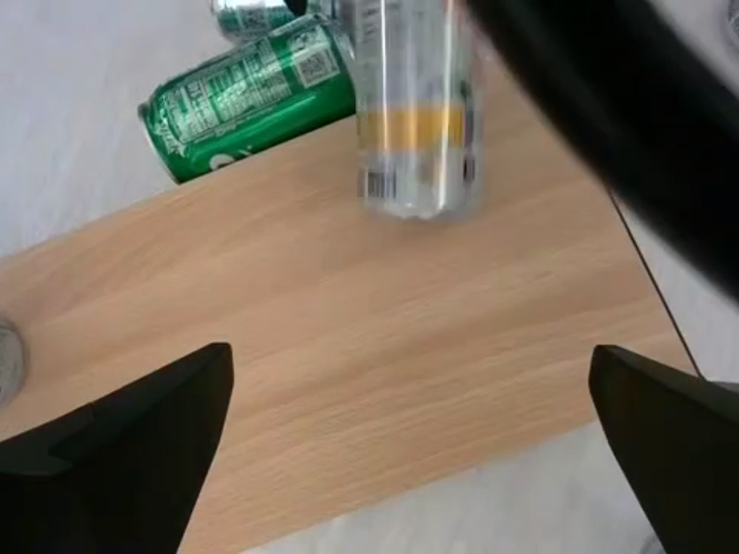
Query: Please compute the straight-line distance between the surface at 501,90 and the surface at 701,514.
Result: about 0.244m
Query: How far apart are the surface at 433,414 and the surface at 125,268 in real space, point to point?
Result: about 0.186m
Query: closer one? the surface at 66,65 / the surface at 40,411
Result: the surface at 40,411
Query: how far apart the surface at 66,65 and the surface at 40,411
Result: about 0.243m
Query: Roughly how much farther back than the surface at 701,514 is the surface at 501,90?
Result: about 0.200m
